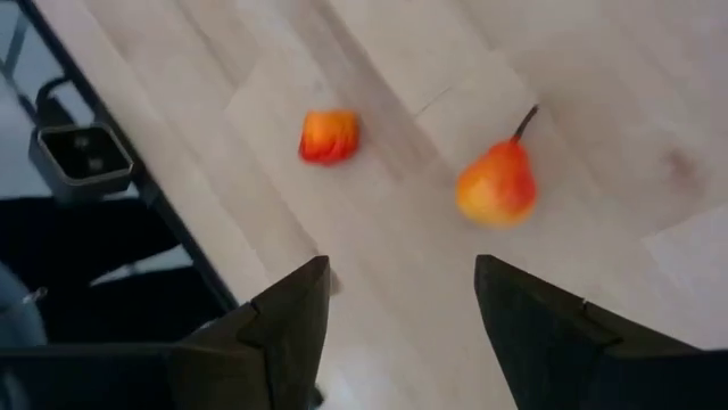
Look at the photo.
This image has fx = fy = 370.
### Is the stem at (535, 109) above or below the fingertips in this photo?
The stem at (535, 109) appears above the fingertips in the photo.

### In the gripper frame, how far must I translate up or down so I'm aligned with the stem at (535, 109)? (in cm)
The gripper should go 4.0 cm up.

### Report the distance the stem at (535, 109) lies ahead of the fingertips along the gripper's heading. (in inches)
2.3 in from the fingertips.

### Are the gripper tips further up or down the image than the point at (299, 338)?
In the image, the gripper tips appear further up.

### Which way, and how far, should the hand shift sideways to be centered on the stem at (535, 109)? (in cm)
Close to 5.9 cm right.

